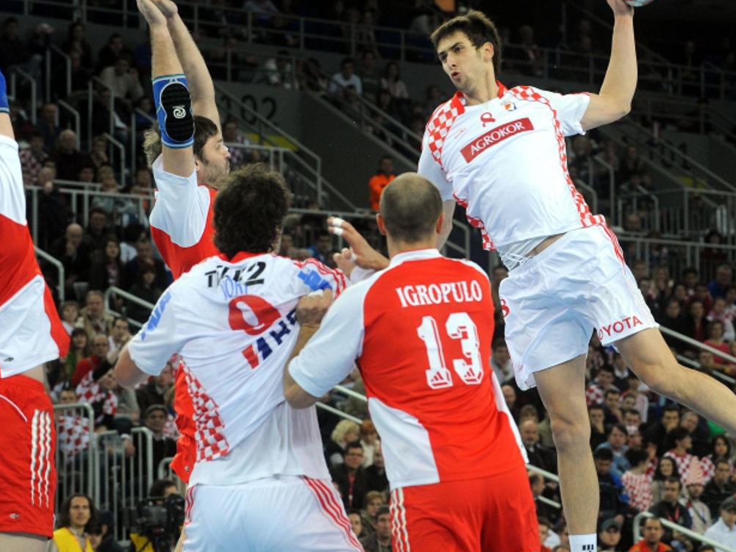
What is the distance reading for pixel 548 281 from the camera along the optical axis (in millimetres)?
6923

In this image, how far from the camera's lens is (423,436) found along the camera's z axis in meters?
5.26

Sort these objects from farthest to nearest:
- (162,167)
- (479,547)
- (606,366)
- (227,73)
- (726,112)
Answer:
1. (726,112)
2. (227,73)
3. (606,366)
4. (162,167)
5. (479,547)

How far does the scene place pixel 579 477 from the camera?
22.4ft

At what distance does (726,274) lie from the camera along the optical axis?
20.4 meters

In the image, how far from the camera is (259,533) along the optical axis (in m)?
5.29

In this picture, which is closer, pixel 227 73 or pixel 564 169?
pixel 564 169

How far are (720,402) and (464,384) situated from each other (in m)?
2.08

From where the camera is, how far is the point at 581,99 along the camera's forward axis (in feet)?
23.8

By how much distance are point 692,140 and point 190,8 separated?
33.0ft

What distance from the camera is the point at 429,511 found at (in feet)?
17.2

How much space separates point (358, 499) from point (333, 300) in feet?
25.7

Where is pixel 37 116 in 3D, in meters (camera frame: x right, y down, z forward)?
(-4.42, -2.13, 19.01)

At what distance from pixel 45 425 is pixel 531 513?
2.00 metres

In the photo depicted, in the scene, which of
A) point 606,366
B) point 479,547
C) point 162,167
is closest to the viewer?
point 479,547

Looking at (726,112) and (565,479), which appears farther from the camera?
(726,112)

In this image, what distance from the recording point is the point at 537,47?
26493mm

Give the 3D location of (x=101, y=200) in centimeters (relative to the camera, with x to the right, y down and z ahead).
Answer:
(-307, -87, 1639)

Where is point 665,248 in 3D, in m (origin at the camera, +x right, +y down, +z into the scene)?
(4.32, -0.41, 20.46)

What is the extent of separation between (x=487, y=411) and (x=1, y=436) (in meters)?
1.92

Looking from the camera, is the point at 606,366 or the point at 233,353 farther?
the point at 606,366

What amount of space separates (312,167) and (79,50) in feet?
14.7

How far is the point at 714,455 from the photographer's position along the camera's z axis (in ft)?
52.8
